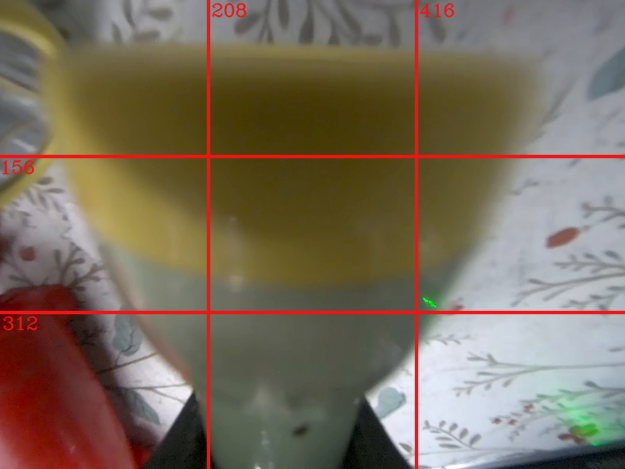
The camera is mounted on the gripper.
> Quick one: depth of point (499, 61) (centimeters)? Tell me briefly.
About 6.7 cm.
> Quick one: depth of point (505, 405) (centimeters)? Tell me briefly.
It's about 12.5 cm away.
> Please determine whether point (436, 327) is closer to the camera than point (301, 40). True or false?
false
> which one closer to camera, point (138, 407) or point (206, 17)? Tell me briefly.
Point (206, 17) is closer to the camera.
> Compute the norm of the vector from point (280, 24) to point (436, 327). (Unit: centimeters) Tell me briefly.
Just about 10.2 cm.
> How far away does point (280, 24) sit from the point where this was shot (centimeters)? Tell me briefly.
Somewhere near 5.9 cm.
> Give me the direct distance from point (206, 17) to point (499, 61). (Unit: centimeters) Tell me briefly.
~6.9 cm
